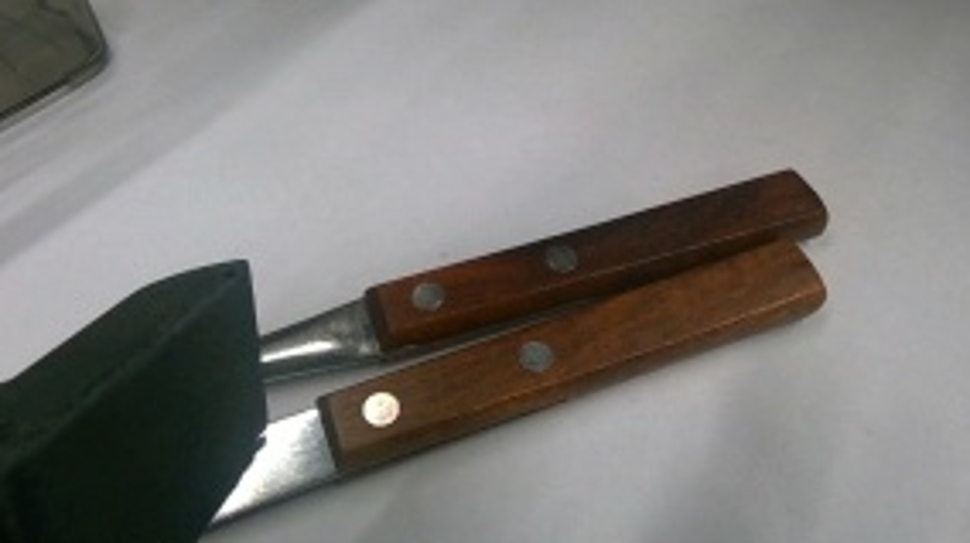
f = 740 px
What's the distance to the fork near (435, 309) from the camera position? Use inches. about 5.3 inches
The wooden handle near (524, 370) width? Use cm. about 1.4 centimeters
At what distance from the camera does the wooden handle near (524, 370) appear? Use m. about 0.131 meters
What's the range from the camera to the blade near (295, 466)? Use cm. about 12.1 centimeters
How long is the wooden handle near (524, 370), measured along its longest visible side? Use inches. about 3.9 inches
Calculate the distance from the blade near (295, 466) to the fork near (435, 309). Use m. about 0.035 meters
